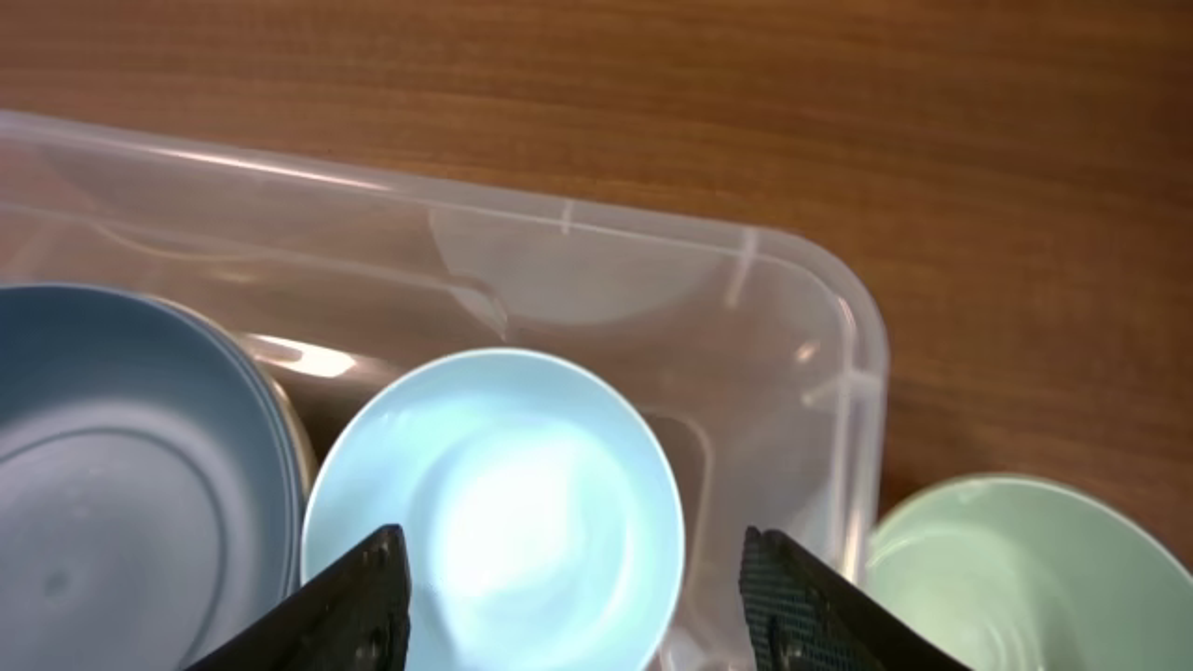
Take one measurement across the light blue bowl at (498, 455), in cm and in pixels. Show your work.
Real size ≈ 11.8 cm
Edges: (308, 509), (679, 509)
Size in the image = 679 - 308 = 371 px
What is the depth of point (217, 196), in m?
0.176
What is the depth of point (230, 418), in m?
0.224
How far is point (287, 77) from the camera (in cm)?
33.5
